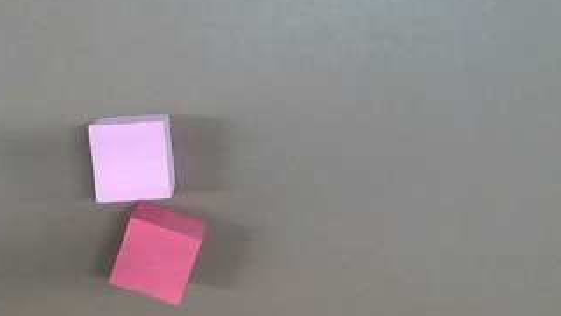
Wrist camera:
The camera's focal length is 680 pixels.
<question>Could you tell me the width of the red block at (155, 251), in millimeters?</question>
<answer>Around 61 mm</answer>
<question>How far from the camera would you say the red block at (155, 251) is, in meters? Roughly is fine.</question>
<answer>Around 0.55 m</answer>
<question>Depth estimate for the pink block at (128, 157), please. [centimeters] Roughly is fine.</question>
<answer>Around 53 cm</answer>
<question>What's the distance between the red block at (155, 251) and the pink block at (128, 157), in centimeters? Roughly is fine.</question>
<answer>Around 8 cm</answer>
